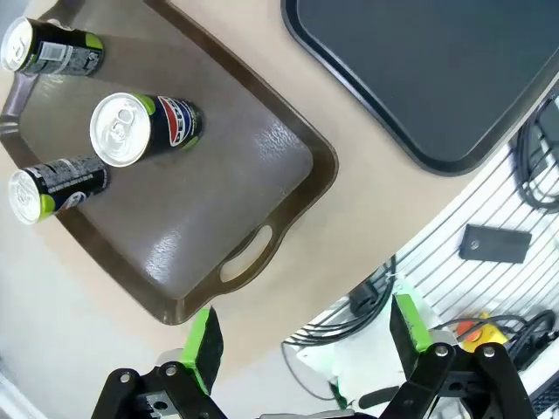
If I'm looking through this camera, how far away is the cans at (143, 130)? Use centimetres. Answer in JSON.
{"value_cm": 19.1}
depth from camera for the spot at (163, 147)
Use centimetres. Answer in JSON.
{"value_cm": 22.5}
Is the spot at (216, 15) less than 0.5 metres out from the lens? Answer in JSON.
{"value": true}
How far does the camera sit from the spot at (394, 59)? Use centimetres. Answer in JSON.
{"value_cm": 26.7}
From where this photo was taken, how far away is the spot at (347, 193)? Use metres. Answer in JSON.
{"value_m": 0.320}
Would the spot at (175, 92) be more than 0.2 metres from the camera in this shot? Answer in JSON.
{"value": true}
